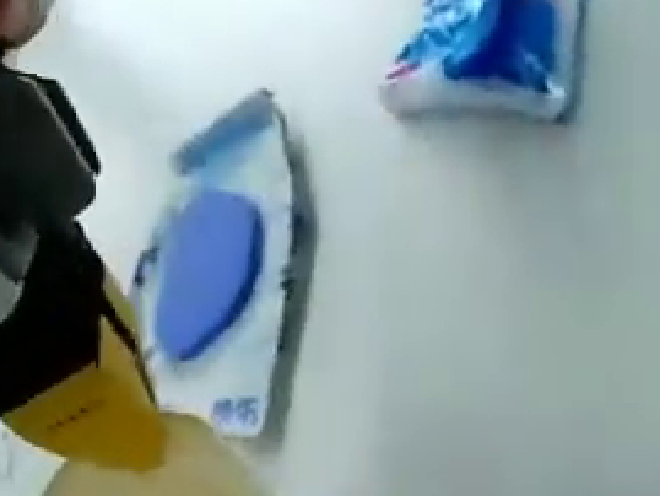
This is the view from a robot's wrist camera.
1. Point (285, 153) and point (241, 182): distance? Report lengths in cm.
3.8 cm.
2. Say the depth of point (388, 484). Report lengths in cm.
19.6 cm.
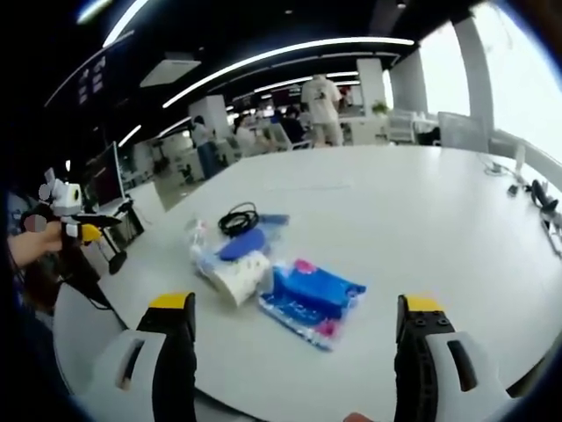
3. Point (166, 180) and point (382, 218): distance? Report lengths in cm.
544.0 cm.
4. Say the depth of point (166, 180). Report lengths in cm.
425.5 cm.
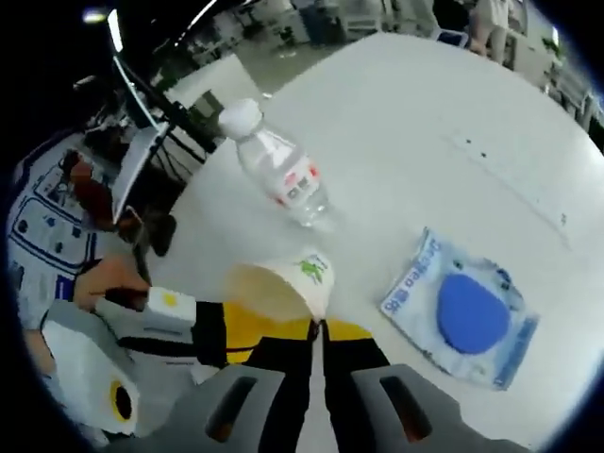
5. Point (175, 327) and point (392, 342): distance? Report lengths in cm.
20.6 cm.
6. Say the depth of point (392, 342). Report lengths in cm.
18.5 cm.
